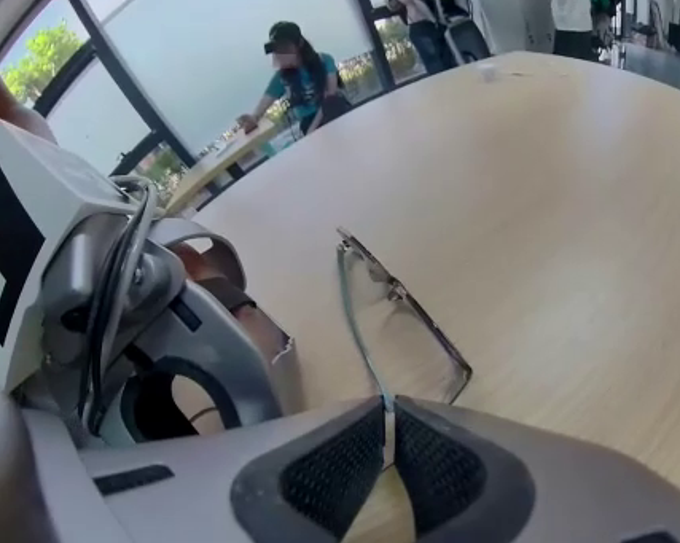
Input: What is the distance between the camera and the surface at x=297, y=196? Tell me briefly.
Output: 31.3 centimeters.
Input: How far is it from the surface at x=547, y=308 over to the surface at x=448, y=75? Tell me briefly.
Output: Roughly 56.3 centimeters in a straight line.
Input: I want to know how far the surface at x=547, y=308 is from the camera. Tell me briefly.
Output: About 10.5 centimeters from the camera.
